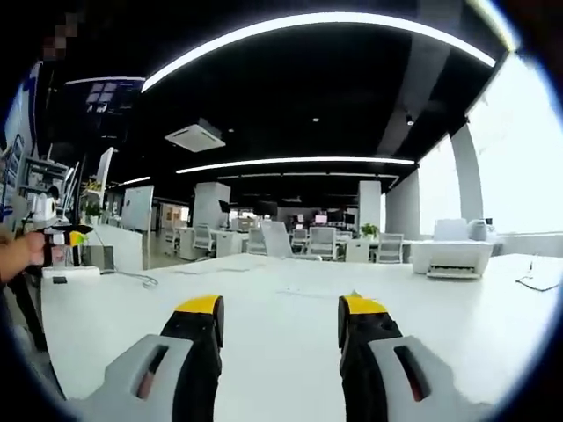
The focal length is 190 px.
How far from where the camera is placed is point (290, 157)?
4.213 meters

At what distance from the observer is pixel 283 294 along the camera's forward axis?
0.496 meters

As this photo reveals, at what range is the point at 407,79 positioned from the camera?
1.484 metres

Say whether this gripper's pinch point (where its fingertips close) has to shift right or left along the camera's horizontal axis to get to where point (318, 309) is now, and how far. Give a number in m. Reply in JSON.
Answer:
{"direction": "right", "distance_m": 0.078}

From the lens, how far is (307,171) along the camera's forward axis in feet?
16.186

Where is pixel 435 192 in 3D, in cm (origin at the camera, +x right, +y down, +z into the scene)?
(318.1, -44.8, 280.4)

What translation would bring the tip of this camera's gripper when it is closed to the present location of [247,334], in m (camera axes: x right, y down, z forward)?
(-0.068, 0.151, 0.138)

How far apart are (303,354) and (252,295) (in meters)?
0.272

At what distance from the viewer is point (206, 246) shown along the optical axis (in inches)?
149.43

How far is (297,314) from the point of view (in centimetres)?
36.3

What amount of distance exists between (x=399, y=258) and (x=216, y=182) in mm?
5091

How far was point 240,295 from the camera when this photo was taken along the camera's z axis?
0.453 m

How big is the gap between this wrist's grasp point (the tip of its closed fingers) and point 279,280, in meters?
0.541

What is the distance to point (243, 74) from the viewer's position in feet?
6.016

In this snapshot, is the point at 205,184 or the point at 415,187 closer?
the point at 415,187

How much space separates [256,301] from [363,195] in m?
5.605

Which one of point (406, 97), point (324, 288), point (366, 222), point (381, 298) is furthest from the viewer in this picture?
point (366, 222)

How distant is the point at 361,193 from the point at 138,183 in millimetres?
6969

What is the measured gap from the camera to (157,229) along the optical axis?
14.455ft

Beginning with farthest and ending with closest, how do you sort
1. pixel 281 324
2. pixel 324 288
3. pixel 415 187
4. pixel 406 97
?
pixel 415 187
pixel 406 97
pixel 324 288
pixel 281 324

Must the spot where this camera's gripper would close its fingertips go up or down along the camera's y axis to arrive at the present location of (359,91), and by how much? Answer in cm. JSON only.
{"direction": "up", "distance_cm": 174.7}

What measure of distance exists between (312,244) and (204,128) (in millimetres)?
2767

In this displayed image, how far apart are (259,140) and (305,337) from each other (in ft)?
12.469

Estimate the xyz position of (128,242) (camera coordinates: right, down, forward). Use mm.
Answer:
(-1612, 301, 1464)

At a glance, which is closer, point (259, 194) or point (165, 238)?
point (165, 238)

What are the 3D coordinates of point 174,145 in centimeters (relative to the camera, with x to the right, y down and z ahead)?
(-245.4, -158.2, 357.5)

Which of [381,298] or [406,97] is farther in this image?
[406,97]
